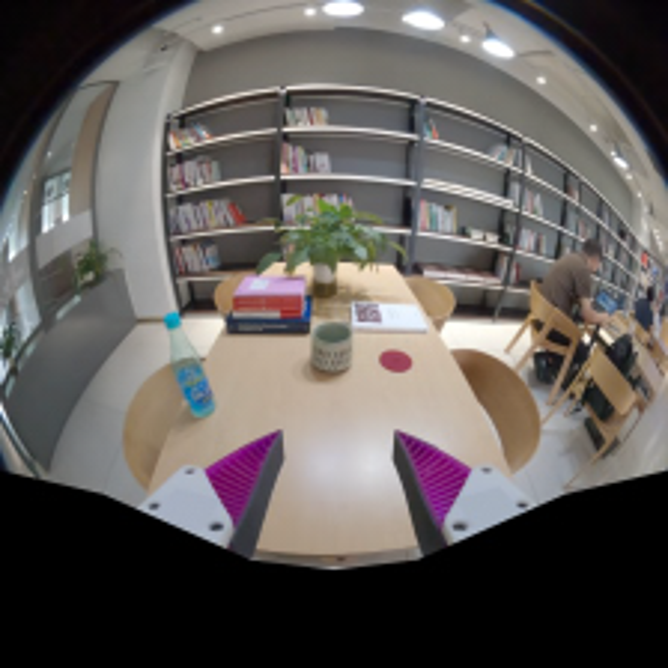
distance from camera to the point at (243, 147)?
Answer: 5.7 feet.
depth from camera for the point at (401, 210)
Answer: 7.0 feet.
Which one is less deep in the scene, the point at (532, 329) or the point at (547, 266)?
Answer: The point at (532, 329).
What's the distance to the point at (144, 407) from the camera position?
Answer: 1.8 feet.
Report the point-to-point distance between the point at (401, 210) and the point at (144, 407).
Answer: 7.7 feet.
Please report the distance between the lens and the point at (156, 186).
Answer: 5.1 feet.
